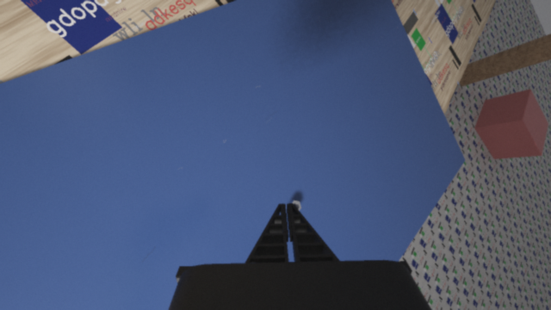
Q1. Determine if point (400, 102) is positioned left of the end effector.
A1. no

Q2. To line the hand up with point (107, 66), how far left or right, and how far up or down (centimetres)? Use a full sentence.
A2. The planar move that aligns the end effector with point (107, 66) is 14.6 cm to the left and 7.4 cm up.

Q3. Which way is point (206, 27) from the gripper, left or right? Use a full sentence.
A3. With the gripper as reference, point (206, 27) sits to the left.

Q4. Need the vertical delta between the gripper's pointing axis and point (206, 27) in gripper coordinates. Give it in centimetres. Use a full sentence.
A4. Viewed through the wrist-mounted camera, point (206, 27) is displaced vertically from the gripper's boresight by 10.4 cm up.

